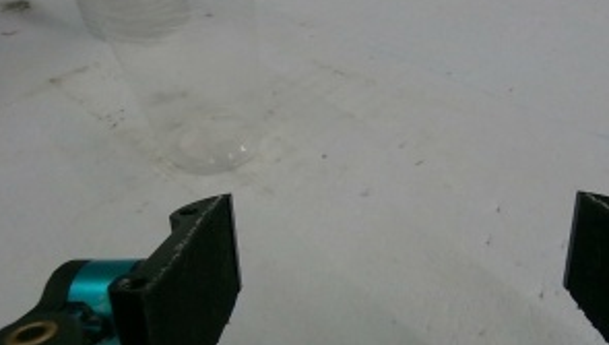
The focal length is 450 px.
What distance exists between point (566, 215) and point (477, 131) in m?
0.07

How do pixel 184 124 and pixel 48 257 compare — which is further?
pixel 184 124

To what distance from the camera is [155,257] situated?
0.08 m

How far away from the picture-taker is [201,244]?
0.09 m

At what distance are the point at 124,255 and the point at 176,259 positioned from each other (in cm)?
11.4

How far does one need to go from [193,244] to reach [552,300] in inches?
4.98

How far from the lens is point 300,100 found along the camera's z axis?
25.3 cm

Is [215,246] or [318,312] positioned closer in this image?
[215,246]

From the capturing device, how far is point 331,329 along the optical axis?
5.71 inches

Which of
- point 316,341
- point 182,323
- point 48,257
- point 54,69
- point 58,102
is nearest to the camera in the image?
point 182,323

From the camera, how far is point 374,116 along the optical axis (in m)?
0.24

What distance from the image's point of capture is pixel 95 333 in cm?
7.3

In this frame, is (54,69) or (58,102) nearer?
(58,102)

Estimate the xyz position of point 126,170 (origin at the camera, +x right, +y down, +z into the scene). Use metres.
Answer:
(-0.081, -0.001, 0.216)

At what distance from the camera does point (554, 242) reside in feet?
0.54

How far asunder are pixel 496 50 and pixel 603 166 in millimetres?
120

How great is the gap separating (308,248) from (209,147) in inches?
2.68

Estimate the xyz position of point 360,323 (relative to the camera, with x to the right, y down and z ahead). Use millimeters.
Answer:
(19, 50, 146)

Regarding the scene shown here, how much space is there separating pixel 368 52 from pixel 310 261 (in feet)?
0.56

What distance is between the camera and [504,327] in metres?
0.14

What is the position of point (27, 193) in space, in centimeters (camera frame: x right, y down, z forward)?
(-12.0, 0.9, 20.9)

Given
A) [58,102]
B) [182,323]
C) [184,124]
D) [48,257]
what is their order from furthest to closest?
[58,102] > [184,124] > [48,257] > [182,323]

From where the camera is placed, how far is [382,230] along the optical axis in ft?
0.58
